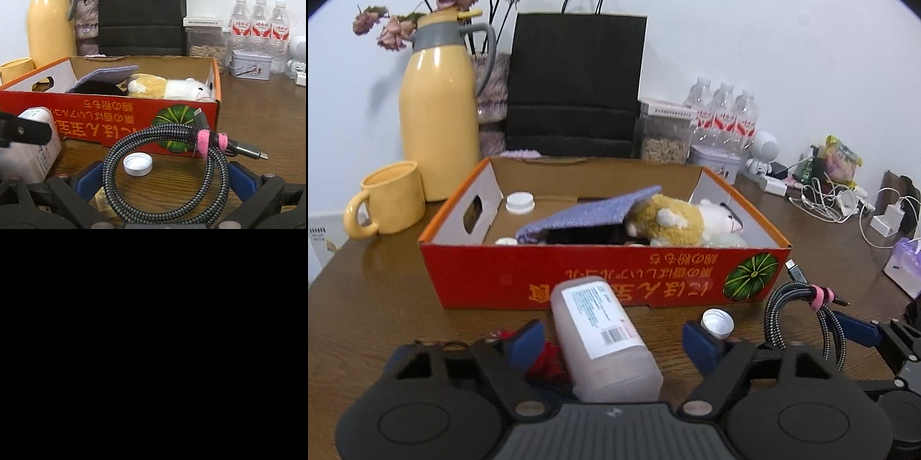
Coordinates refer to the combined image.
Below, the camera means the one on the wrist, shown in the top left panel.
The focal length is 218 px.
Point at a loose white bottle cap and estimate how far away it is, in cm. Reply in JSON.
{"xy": [138, 164], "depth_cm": 21.8}
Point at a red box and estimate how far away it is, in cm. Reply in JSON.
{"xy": [110, 114], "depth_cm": 23.4}
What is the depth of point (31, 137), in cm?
12.8
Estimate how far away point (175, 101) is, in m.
0.213
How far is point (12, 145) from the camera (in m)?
0.157
